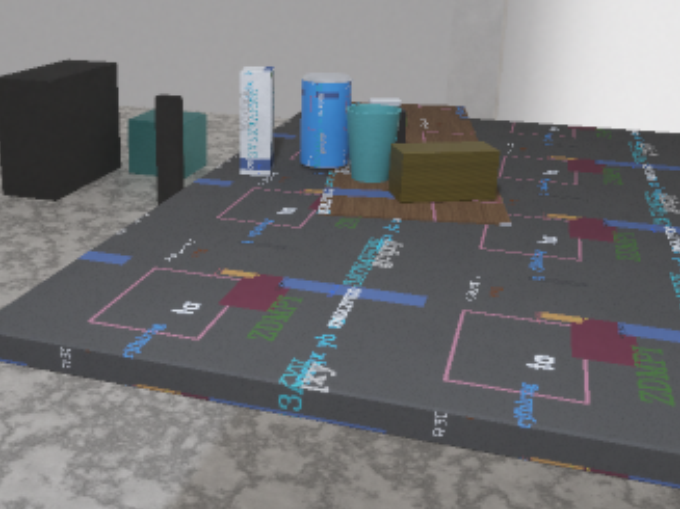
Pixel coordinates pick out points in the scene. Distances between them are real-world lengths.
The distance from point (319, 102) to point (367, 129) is 0.086 meters.
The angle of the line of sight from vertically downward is 69 deg.
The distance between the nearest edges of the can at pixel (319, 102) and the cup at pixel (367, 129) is 0.016 meters.
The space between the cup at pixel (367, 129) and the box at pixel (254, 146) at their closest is 0.095 meters.
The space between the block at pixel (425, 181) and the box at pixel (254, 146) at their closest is 0.162 meters.
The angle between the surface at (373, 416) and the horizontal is 90 deg.
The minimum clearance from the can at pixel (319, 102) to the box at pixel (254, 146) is 0.036 meters.
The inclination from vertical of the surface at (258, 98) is 0 deg.
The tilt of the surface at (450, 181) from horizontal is 90 deg.
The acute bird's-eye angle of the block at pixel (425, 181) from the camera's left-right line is 13 deg.
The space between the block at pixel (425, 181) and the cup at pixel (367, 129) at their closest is 0.034 meters.
